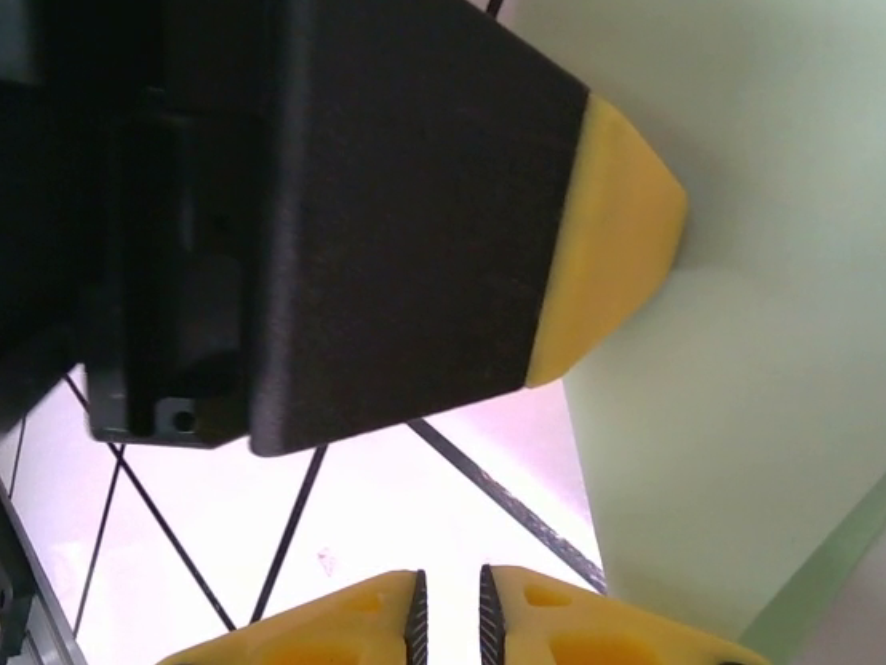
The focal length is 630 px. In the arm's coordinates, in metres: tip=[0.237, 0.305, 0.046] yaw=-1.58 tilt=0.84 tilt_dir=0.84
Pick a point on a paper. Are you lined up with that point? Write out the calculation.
Paper: at (794, 298)
Where the gripper would land if lowered vertically: (574, 553)
Gap right in the picture ≈ 0.040 m
Gap up in the picture ≈ 0.044 m
Picture right, in the arm's axes = (cos(yaw), sin(yaw)) = (cos(-1.58), sin(-1.58)) = (-0.009, -1.000)
Picture up, in the arm's axes = (-sin(yaw), cos(yaw)) = (1.000, -0.009)
Move = gap right × picture right + gap up × picture up = 0.040 × (-0.009, -1.000) + 0.044 × (1.000, -0.009) = (0.044, -0.040) m
Target = tip + move = (0.237, 0.305) + (0.044, -0.040) = (0.281, 0.265) m
Length of the move = √(0.044² + (-0.040)²) = 0.059 m
Lined up (within 0.02 m)? 0.059 ≥ 0.02, so no
